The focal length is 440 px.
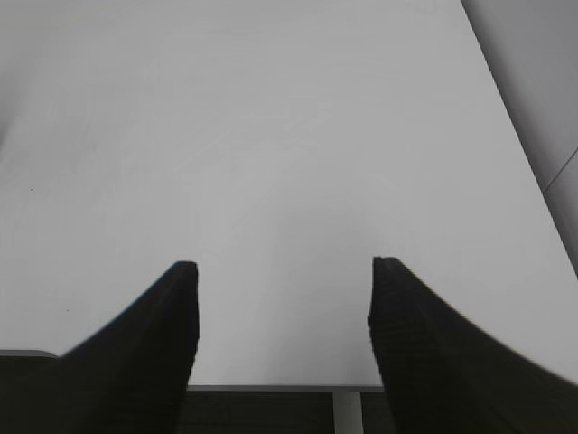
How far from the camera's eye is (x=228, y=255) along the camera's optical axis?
39.3 cm

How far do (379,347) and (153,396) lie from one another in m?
0.056

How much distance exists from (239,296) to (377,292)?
27.4 cm

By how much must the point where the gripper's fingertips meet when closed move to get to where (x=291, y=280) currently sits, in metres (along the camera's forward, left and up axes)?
(0.261, -0.001, -0.044)

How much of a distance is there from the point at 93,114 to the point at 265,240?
0.804 ft

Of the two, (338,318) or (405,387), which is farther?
(338,318)

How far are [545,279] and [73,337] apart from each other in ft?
1.302

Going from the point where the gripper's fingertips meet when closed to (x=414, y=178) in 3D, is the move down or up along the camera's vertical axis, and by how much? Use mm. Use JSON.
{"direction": "up", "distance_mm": 48}

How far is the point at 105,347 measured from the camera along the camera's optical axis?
7.8 cm

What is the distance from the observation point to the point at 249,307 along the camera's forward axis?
1.201 feet

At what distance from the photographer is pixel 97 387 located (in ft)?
0.217

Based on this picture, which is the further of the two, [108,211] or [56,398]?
[108,211]

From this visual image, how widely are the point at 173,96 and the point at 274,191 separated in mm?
176

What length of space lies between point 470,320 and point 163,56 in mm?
450

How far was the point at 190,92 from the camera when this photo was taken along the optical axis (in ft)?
1.685

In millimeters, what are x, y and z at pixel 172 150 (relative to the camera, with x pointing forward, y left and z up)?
(461, 124, 52)

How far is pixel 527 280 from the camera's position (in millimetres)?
392

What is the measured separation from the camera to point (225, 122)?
1.602 ft

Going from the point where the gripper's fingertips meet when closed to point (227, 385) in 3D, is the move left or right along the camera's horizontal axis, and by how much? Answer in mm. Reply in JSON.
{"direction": "left", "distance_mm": 47}

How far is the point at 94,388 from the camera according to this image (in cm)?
6.6

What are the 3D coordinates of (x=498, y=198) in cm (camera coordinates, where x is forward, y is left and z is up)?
(44.4, -20.6, 0.2)

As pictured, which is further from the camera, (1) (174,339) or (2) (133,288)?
(2) (133,288)

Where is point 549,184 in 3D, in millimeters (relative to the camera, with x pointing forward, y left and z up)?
(479, -277, 17)

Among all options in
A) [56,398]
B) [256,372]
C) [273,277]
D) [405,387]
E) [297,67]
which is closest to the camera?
[56,398]

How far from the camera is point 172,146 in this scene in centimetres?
46.5

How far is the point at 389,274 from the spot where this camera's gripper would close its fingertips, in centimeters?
3.0

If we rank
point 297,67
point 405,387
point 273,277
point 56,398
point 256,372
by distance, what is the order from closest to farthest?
point 56,398 → point 405,387 → point 256,372 → point 273,277 → point 297,67
